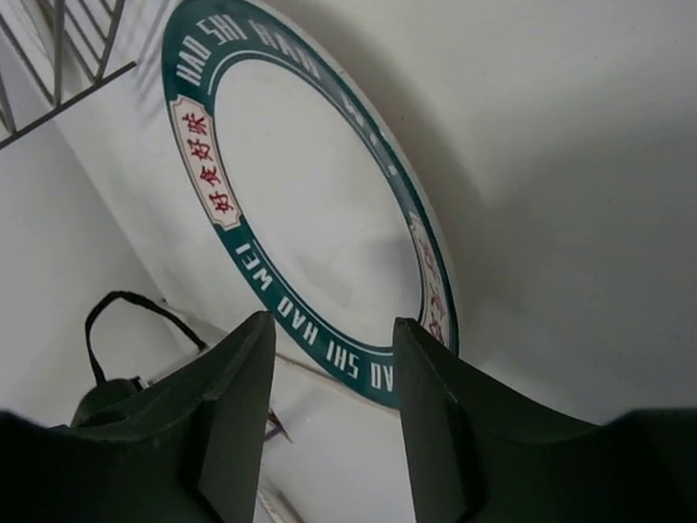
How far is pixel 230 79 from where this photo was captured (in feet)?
0.636

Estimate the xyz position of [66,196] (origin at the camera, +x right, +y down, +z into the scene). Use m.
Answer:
(-0.461, -0.106, 0.791)

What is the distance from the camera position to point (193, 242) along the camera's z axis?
41.4 centimetres

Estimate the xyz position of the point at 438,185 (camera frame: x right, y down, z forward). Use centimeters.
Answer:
(2.6, -2.2, 14.3)

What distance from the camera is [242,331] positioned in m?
0.123

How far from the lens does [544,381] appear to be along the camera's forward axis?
0.505 ft

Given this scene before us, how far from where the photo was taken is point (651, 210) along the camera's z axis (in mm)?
99

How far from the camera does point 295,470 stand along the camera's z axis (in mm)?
604

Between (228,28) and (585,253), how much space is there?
13.2 centimetres

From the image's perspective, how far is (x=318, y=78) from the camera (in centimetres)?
14.4

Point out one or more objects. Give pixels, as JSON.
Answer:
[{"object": "black cable", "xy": [117, 297]}]

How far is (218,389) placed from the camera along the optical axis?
3.40 inches

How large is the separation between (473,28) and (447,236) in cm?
6.3

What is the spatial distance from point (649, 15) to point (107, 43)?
0.240 metres

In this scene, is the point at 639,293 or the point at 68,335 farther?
the point at 68,335

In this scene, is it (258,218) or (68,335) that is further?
(68,335)

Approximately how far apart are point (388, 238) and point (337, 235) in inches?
1.28

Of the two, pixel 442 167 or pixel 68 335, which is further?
pixel 68 335
